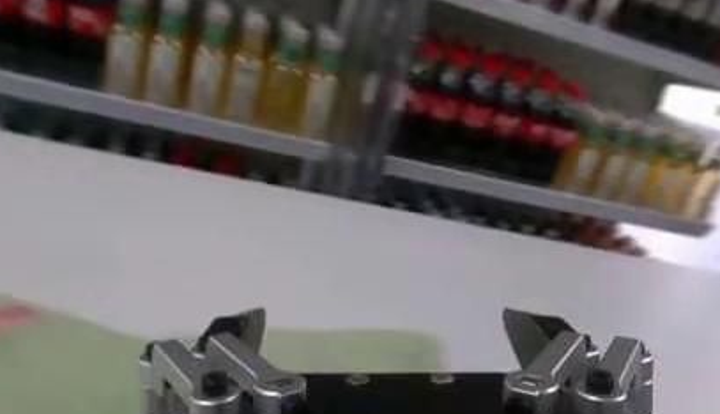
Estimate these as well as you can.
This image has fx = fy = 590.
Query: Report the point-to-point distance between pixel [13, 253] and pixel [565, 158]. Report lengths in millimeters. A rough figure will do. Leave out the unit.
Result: 1165
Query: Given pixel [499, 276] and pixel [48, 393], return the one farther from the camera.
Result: pixel [499, 276]
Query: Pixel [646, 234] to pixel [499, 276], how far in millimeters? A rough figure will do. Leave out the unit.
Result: 1565
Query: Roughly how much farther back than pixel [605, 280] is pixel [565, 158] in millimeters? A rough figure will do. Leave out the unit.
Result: 624
